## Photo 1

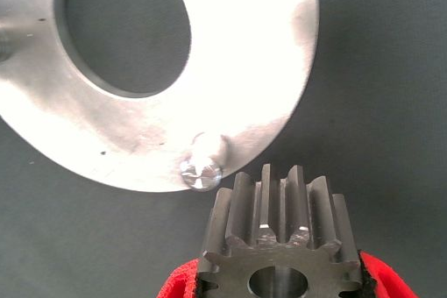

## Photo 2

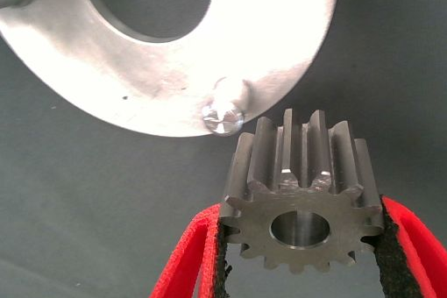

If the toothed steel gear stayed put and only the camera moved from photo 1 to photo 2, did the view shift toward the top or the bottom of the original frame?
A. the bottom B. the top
A.
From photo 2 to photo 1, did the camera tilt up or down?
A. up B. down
A.
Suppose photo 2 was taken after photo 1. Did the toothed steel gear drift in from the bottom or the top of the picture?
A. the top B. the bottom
B.
